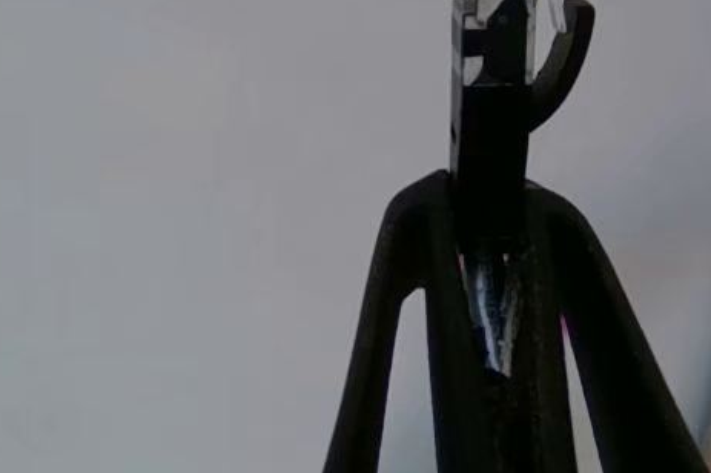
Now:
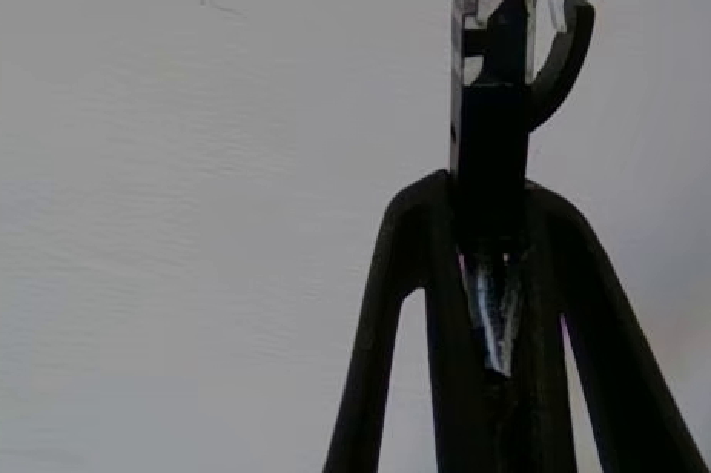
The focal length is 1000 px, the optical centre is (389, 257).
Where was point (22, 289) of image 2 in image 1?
[40, 200]
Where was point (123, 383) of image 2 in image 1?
[133, 294]
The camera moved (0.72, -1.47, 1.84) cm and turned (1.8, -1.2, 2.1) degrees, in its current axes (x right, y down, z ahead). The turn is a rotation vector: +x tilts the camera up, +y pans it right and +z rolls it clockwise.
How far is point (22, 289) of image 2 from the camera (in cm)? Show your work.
Same point in image 1: (40, 200)
Lens distortion: small
Corrected for the turn = (40, 200) rotated by (-1.8, 1.2, -2.1) degrees = (62, 244)
Shift in y = 244 - 289 = -45 px
Pixels from centre = 244 - 257 = -13 px
Depth = (focal length · move down - pixels from centre · move ahead) / shift = (1000 · (-1.47) - (-13) · 1.84) / (-45) = (-1470 - (-23.92)) / (-45) = -1446.08 / (-45) = 32.1 cm
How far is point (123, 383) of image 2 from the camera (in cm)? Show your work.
Same point in image 1: (133, 294)
Lens distortion: small
Corrected for the turn = (133, 294) rotated by (-1.8, 1.2, -2.1) degrees = (157, 334)
Shift in y = 334 - 383 = -49 px
Pixels from centre = 334 - 257 = 77 px
Depth = (focal length · move down - pixels from centre · move ahead) / shift = (1000 · (-1.47) - 77 · 1.84) / (-49) = (-1470 - 141.68) / (-49) = -1611.68 / (-49) = 32.9 cm
